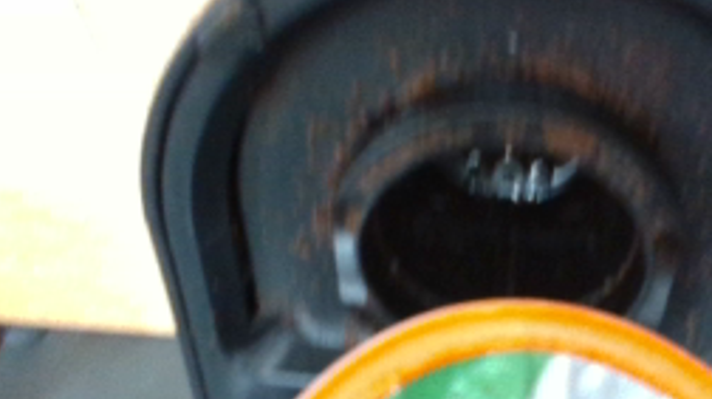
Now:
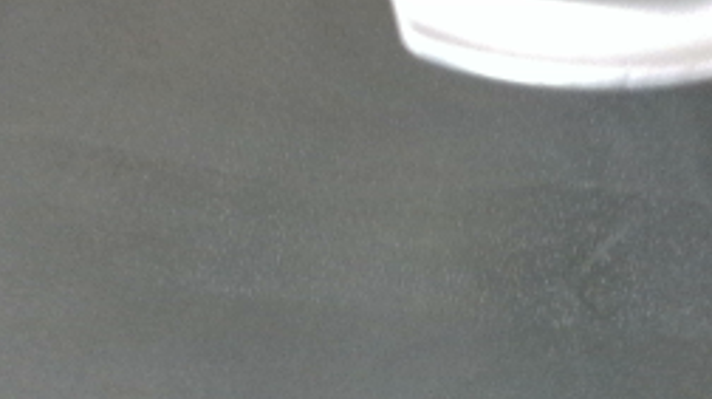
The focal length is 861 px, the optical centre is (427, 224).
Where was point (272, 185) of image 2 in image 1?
out of view
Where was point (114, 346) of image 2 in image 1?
out of view
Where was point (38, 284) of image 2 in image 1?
out of view
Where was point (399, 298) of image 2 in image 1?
out of view
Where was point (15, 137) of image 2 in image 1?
out of view
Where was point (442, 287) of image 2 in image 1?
out of view
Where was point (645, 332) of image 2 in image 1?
out of view
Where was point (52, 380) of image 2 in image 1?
out of view
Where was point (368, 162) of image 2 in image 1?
out of view
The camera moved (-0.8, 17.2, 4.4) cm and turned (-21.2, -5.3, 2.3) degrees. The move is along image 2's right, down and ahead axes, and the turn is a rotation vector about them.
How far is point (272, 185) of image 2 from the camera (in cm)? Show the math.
Same point in image 1: out of view, so can't triangulate
Estimated depth ~ 37.1 cm
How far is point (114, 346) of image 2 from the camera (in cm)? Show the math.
Same point in image 1: out of view, so can't triangulate
Estimated depth ~ 33.4 cm
